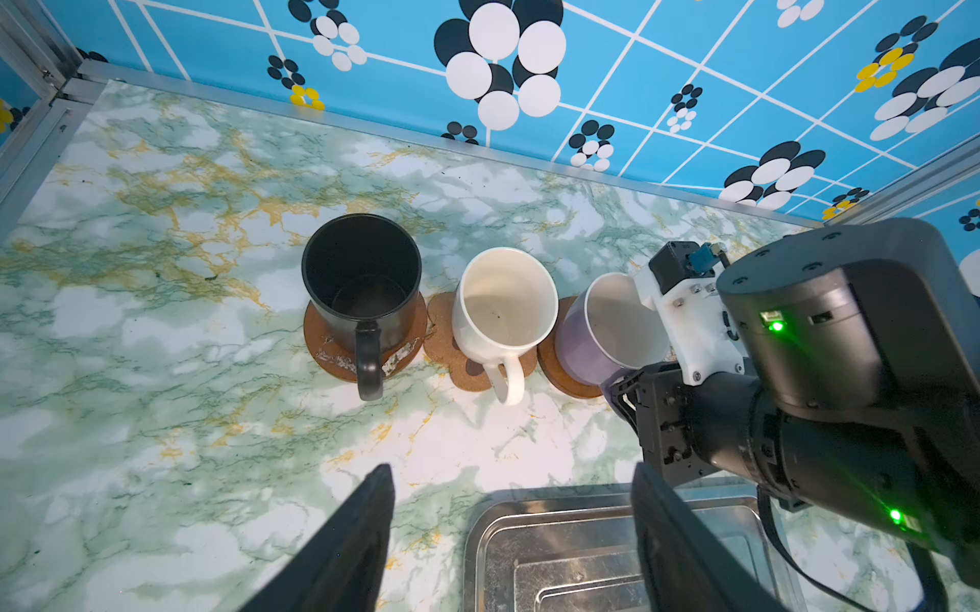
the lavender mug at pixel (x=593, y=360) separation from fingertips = 23 cm.
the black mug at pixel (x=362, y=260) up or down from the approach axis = Down.
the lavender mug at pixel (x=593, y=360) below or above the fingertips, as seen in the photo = Above.
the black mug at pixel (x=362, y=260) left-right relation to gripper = Left.
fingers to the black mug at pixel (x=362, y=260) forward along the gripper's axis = 22 cm.
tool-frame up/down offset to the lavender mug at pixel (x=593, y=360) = Down by 11 cm.
